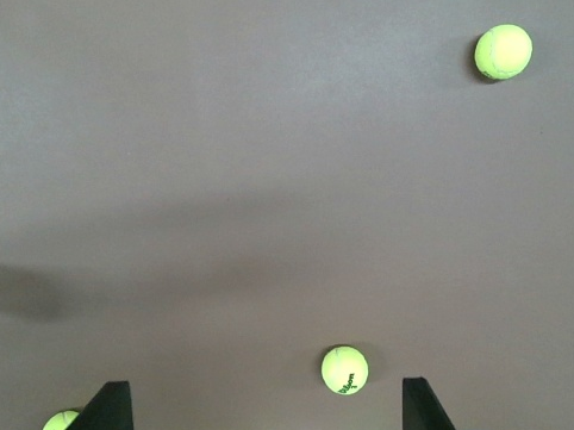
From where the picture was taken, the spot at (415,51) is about 61 cm away.
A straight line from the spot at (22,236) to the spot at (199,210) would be 27 cm long.
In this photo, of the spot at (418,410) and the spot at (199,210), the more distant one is the spot at (199,210).
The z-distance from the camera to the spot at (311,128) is 64 cm.
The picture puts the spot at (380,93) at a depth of 62 cm.
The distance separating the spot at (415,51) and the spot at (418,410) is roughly 57 cm.
